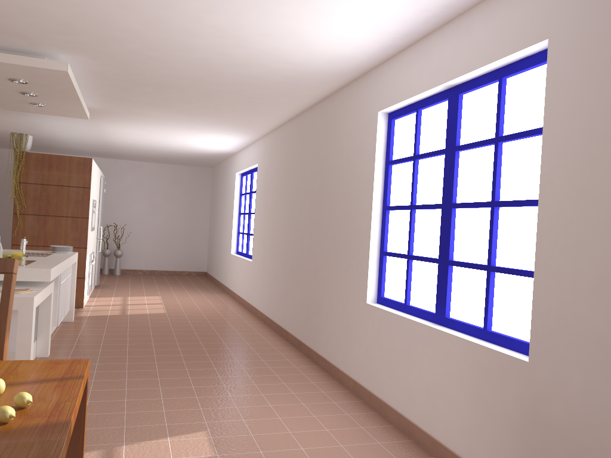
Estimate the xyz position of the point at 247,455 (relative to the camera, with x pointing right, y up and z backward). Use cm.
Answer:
(-31, -122, -284)

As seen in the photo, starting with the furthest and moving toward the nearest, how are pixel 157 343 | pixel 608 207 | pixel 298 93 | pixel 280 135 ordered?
pixel 280 135
pixel 157 343
pixel 298 93
pixel 608 207

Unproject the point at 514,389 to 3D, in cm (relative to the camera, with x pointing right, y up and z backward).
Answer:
(95, -73, -241)

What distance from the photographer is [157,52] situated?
13.1ft

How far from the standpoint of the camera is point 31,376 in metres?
1.61

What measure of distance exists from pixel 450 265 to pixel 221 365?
2396mm

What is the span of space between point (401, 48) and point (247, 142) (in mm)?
4729

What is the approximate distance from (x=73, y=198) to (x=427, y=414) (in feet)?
18.4

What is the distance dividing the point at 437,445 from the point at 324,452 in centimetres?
63

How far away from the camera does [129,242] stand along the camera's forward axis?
38.3ft

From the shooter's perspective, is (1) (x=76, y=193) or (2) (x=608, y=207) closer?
(2) (x=608, y=207)

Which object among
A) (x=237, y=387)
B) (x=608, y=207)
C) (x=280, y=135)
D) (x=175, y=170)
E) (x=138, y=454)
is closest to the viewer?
(x=608, y=207)

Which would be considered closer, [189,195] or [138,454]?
[138,454]

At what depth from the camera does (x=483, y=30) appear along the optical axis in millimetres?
2789

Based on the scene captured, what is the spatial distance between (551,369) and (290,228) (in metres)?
3.96

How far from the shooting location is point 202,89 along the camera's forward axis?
503cm

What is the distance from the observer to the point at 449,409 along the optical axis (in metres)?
2.88

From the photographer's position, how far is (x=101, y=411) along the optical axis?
132 inches

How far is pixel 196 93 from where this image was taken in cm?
519

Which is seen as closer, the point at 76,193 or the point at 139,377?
the point at 139,377

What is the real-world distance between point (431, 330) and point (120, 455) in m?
1.83

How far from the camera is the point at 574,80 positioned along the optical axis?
2179 millimetres

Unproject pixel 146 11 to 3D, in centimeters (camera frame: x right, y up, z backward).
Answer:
(-96, 132, -321)
